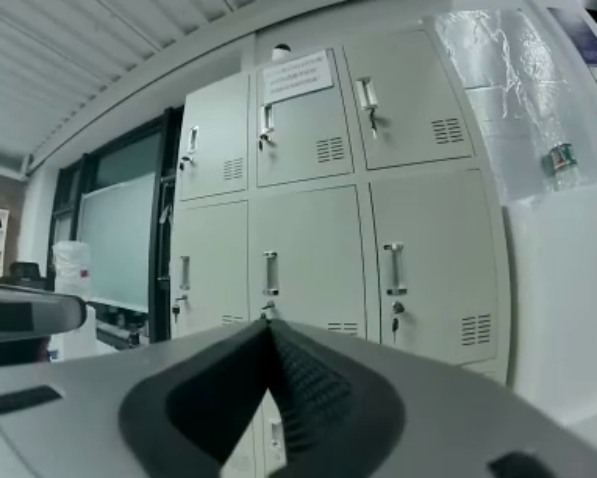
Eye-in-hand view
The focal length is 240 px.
How far is it from the spot at 185,305 over to the lockers at pixel 328,230 in millimetres? -> 492 millimetres
If I drew a straight line from the spot at 185,213 to the spot at 94,100, how long would it be in millimetres? -> 2579 millimetres
For this photo, is the spot at 185,213 or the lockers at pixel 328,230 closer to the camera? -> the lockers at pixel 328,230
Of the spot at 460,113 and the spot at 252,392, is the latter farther from the camera? (Y/N) -> N
Which of the spot at 185,305 and the spot at 335,281 is at the front, depth-wise? -> the spot at 335,281
What depth does the camera see the spot at 94,100 at in millimetres? -> 1762 millimetres
Please report the distance between the lens and the spot at 447,27. (Unit: millimetres) -> 536 millimetres
Please give distance of the spot at 460,113 from the spot at 447,27. (Unit: millimetres) -> 395 millimetres
